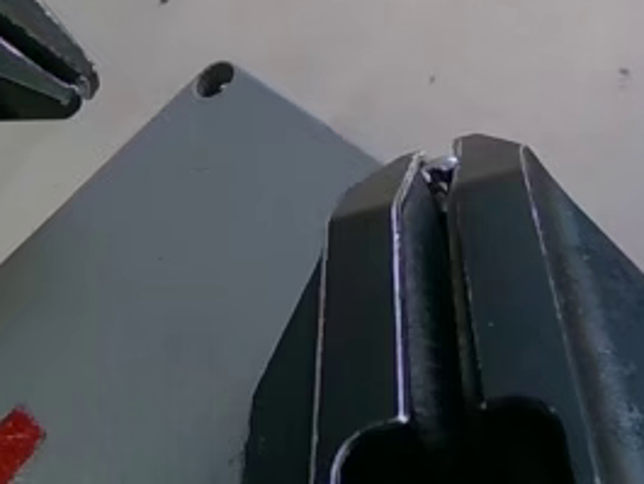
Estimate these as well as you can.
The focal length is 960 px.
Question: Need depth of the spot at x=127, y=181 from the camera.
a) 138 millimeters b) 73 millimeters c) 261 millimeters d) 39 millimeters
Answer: a

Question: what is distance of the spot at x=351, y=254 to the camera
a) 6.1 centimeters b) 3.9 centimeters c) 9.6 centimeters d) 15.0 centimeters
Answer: c

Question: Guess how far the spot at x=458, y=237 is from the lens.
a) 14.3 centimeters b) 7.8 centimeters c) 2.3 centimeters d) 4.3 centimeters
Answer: b

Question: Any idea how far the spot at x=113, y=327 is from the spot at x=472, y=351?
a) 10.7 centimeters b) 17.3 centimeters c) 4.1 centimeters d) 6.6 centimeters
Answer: d

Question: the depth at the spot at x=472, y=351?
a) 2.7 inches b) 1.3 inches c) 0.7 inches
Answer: a

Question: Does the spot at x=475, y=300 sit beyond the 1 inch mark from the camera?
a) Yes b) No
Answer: a

